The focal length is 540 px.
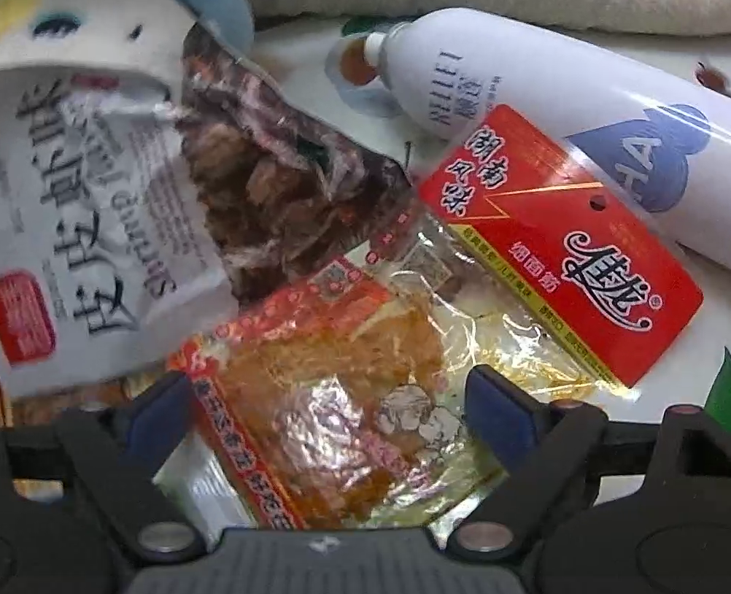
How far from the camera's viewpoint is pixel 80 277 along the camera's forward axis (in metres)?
0.163

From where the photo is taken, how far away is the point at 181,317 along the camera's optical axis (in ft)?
0.584

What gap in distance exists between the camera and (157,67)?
0.165m

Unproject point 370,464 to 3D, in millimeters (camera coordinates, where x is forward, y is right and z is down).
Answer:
(155, 2, 50)

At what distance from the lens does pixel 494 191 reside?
18.5 cm

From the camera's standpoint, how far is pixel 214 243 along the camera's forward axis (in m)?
0.177

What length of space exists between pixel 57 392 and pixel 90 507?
13.4cm

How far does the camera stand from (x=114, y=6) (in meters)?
0.179

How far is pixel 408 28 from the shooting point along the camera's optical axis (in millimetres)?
216

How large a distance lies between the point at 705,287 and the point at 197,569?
202mm

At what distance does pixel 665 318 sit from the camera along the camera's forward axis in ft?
0.530

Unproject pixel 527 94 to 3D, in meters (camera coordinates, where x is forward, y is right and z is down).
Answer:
(0.188, 0.062, -0.075)

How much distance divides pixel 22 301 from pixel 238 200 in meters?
0.085

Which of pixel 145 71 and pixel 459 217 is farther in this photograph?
pixel 459 217

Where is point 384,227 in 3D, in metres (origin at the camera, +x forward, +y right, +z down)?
(0.196, 0.007, -0.025)

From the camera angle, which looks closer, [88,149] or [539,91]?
[88,149]

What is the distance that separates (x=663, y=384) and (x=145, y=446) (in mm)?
159

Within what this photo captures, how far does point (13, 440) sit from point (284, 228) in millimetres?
127

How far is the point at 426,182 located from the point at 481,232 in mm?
30

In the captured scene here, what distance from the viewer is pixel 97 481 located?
2.63 inches
